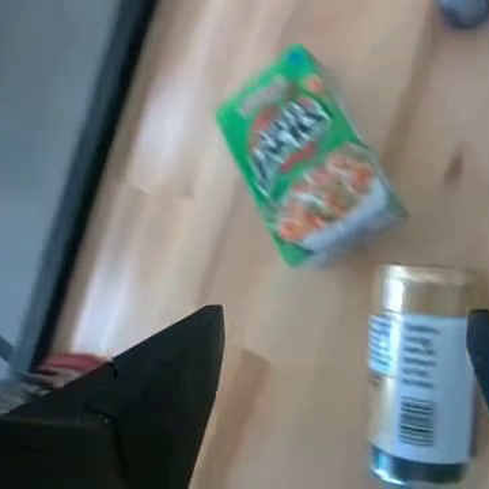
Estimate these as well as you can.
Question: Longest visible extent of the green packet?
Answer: I'd put the green packet at 122 mm.

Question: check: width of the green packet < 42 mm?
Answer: No.

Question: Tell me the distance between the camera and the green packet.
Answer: Close to 259 mm.

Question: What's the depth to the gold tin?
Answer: It's about 211 mm away.

